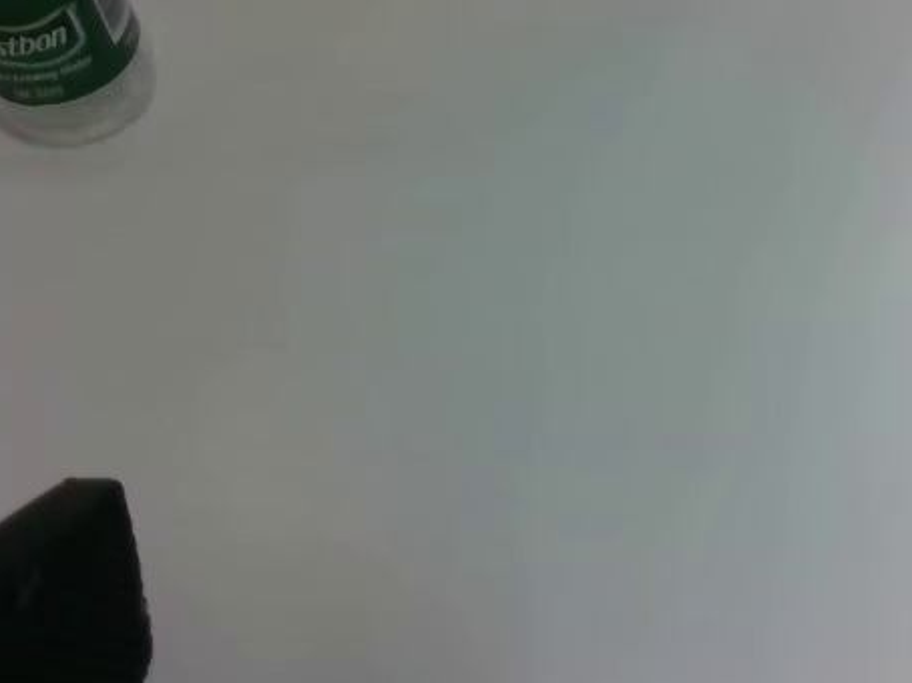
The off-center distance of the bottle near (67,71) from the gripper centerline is 0.167 meters to the left.
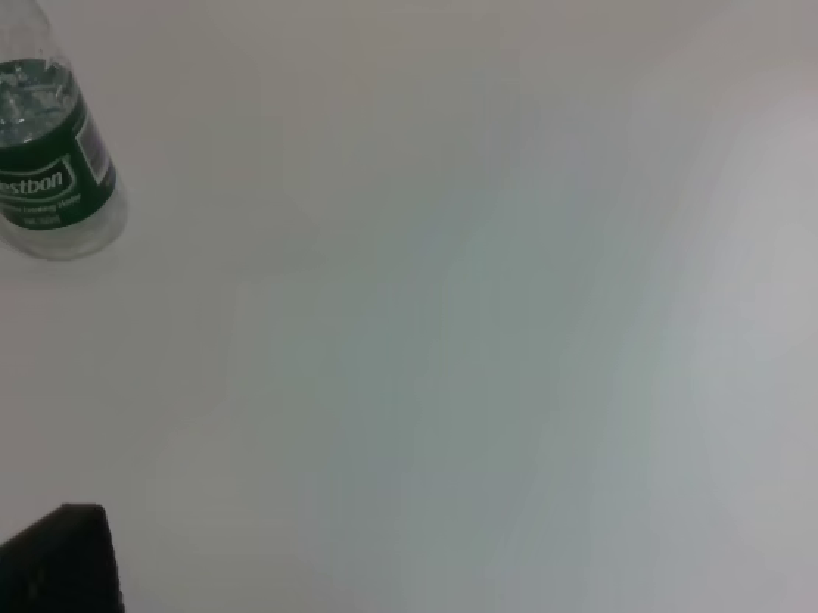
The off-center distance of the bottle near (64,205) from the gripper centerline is 0.167 meters to the left.
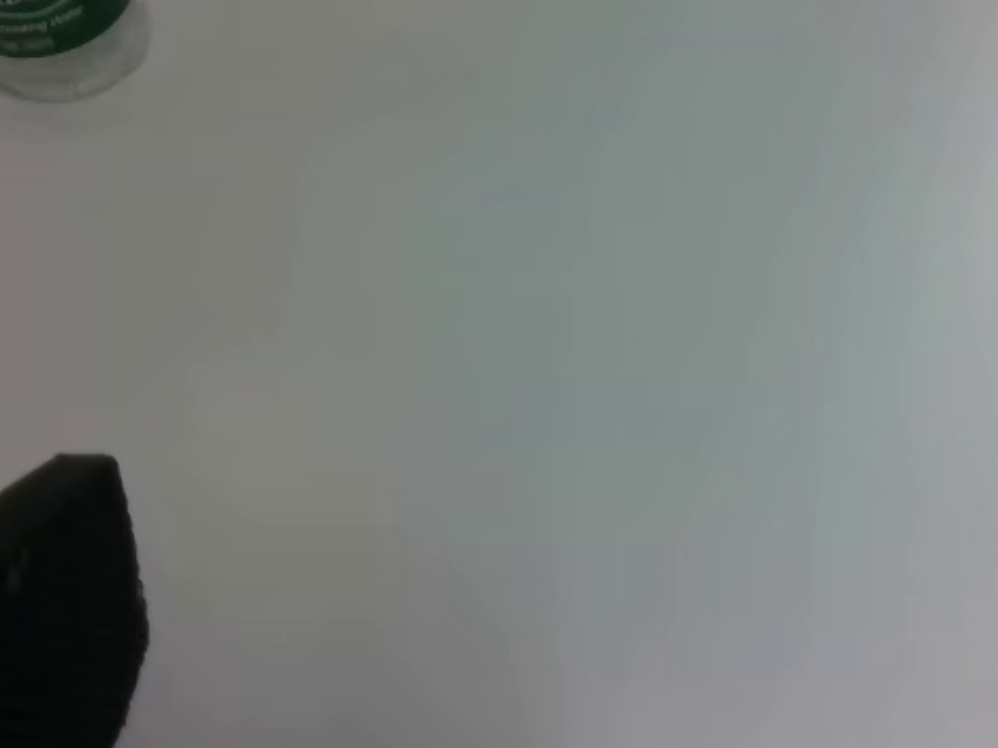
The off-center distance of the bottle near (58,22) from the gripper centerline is 0.167 meters to the left.
